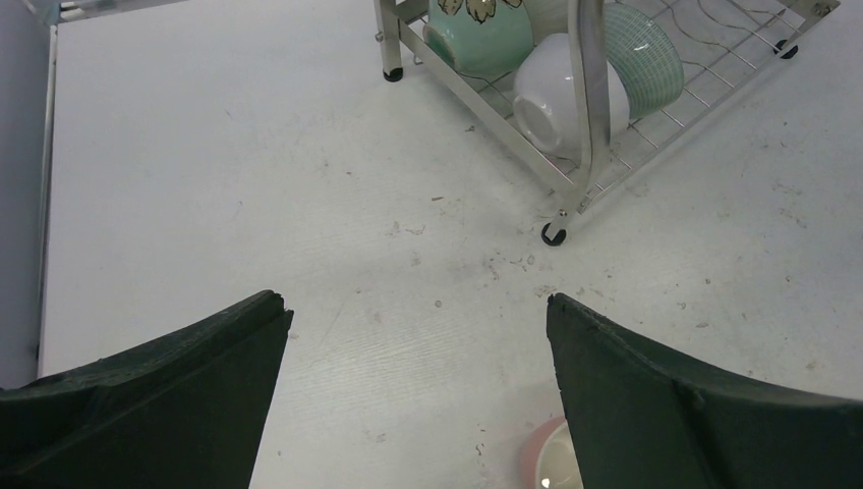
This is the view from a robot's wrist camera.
### where's the green mug relative to the fingertips? xyz in cm, axes x right, y down, z forward
(4.8, -20.7, 23.5)

